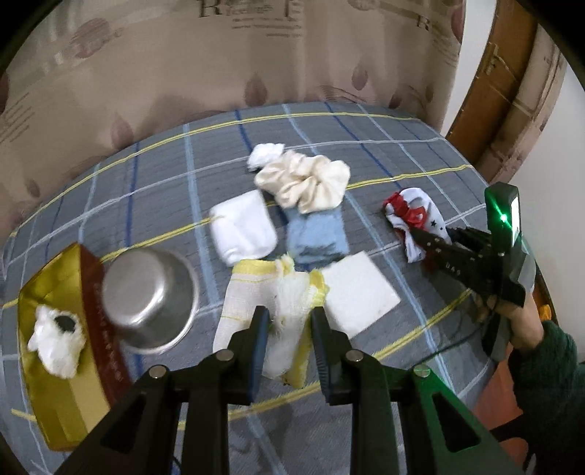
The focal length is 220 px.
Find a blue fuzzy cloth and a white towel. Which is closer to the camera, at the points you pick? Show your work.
Blue fuzzy cloth: at (315, 236), depth ≈ 23.1 cm
White towel: at (360, 296), depth ≈ 20.1 cm
Depths: 20.1 < 23.1
Closer: white towel
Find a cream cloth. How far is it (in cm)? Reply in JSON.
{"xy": [311, 182], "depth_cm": 23.3}
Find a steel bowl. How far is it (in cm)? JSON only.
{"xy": [151, 289], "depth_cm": 18.1}
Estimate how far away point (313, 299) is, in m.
0.128
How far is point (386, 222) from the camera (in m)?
0.290
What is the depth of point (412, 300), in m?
0.232
